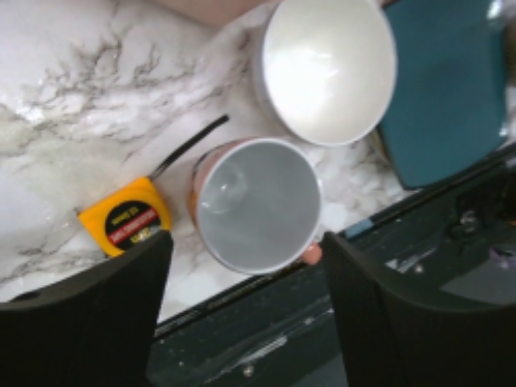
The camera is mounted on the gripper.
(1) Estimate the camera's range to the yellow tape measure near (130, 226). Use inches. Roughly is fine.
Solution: 9 inches
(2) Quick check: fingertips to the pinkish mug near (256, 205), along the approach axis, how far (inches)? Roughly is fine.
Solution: 3 inches
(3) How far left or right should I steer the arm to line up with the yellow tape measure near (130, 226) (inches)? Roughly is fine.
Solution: left by 4 inches
